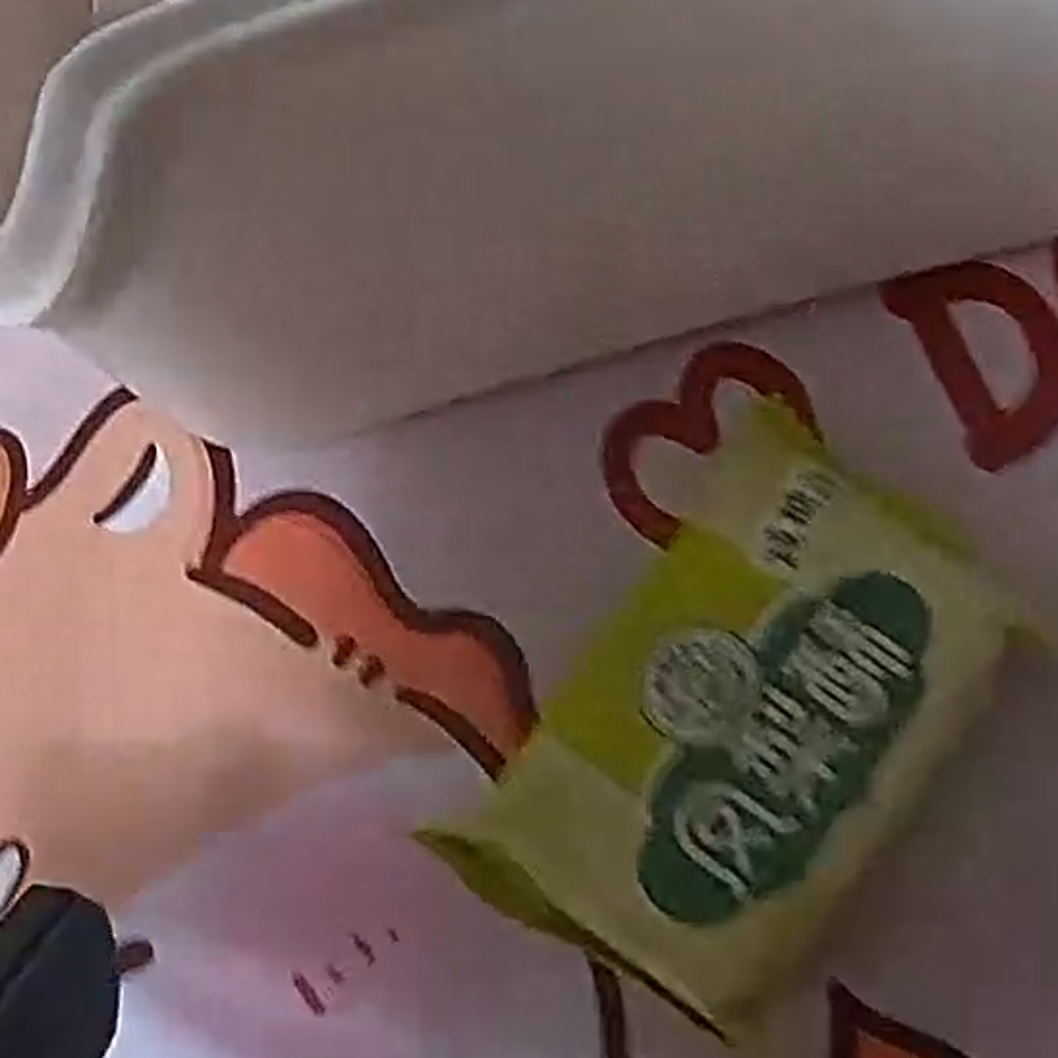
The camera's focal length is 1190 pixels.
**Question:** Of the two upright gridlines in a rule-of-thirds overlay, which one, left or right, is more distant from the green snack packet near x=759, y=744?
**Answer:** left

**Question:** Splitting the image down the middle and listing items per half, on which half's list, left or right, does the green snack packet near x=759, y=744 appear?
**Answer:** right

